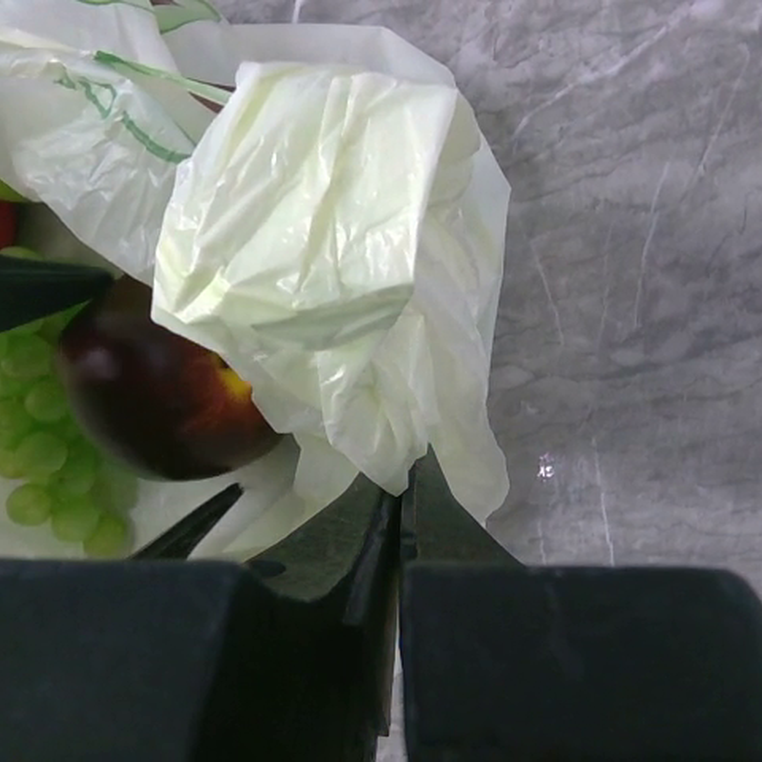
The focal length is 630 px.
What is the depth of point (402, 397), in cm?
13.1
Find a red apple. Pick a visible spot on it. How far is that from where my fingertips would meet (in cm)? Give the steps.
Where the fingertips would meet: pixel (406, 455), depth ≈ 14.9 cm
Red apple: pixel (156, 397), depth ≈ 17.9 cm
Ahead = object depth - fingertip depth = 17.9 - 14.9 = 3.0 cm
Right of the fingertips ≈ -7.3 cm
Down from the fingertips ≈ -1.3 cm
Total distance = √(ahead² + right² + down²) = √(3.0² + (-7.3)² + (-1.3)²) = 8.0 cm
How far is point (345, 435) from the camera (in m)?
0.120
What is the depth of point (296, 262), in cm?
11.2
